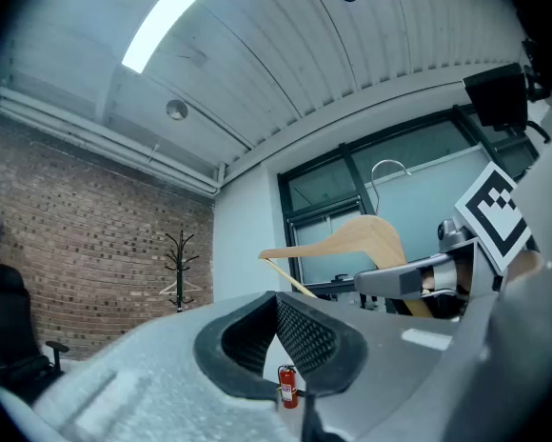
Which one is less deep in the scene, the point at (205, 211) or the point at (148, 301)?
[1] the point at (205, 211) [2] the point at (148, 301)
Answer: 2
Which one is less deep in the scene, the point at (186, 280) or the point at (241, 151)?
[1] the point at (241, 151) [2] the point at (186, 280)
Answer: 2
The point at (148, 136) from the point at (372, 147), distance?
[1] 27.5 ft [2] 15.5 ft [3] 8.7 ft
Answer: 3
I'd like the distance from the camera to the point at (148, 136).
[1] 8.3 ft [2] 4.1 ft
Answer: 2
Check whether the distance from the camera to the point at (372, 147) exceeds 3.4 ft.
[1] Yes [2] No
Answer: 1
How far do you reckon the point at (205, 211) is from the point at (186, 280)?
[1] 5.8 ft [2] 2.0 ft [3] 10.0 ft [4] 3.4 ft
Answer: 4
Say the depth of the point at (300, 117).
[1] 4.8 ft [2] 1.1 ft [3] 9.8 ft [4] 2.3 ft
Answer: 1
